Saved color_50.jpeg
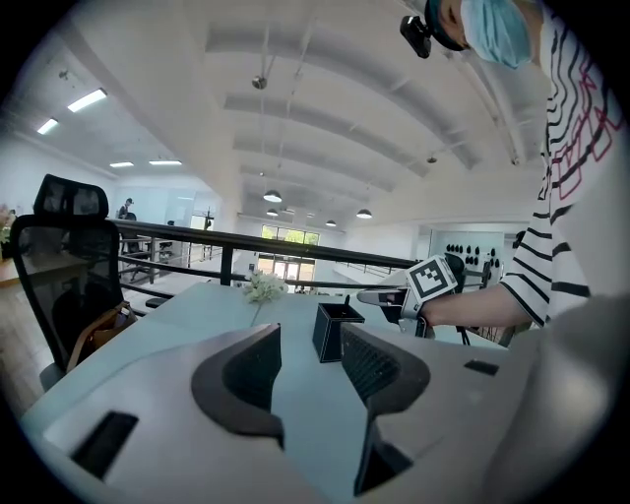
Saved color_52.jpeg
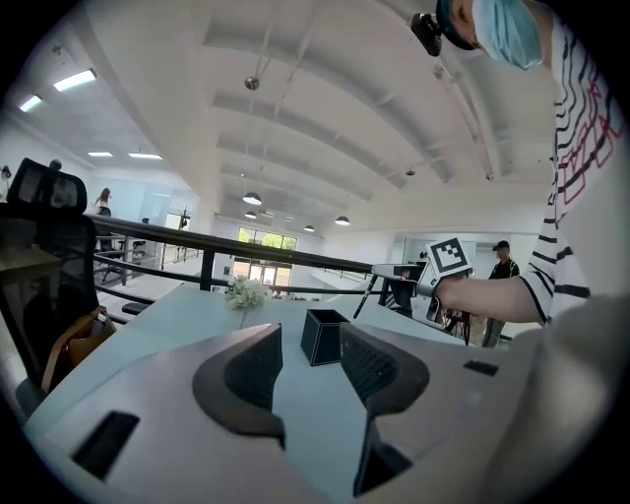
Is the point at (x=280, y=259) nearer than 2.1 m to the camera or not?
Yes.
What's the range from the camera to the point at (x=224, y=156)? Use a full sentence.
In camera coordinates, the point at (x=224, y=156) has a depth of 3.86 m.
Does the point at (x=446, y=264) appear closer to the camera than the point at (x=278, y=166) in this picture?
Yes.
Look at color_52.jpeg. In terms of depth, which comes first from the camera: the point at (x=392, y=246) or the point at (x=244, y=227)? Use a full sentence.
For the point at (x=392, y=246) versus the point at (x=244, y=227), closer to the camera is the point at (x=392, y=246).
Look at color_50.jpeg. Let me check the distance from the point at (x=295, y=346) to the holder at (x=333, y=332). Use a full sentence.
The point at (x=295, y=346) and the holder at (x=333, y=332) sit about 0.13 m from each other.
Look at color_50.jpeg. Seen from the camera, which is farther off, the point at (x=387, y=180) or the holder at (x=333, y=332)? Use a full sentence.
Between the point at (x=387, y=180) and the holder at (x=333, y=332), the one lying at greater depth is the point at (x=387, y=180).
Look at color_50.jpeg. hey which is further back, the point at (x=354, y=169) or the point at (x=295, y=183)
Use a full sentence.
Of the point at (x=354, y=169) and the point at (x=295, y=183), the more distant from the viewpoint is the point at (x=295, y=183).
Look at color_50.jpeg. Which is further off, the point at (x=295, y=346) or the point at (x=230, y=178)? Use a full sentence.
Of the two, the point at (x=295, y=346) and the point at (x=230, y=178), the farther is the point at (x=230, y=178).
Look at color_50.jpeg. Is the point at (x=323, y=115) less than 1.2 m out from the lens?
No.
